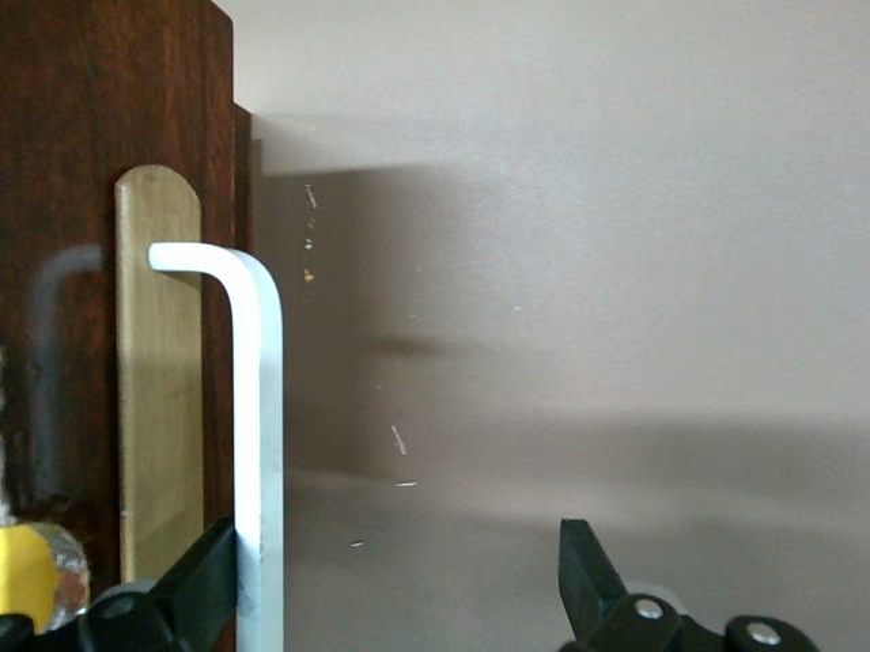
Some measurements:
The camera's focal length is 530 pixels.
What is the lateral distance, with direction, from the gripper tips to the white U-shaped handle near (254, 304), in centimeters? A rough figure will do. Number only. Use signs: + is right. -4
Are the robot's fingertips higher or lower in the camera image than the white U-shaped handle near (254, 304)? lower
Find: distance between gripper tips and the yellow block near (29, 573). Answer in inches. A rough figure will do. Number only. 4
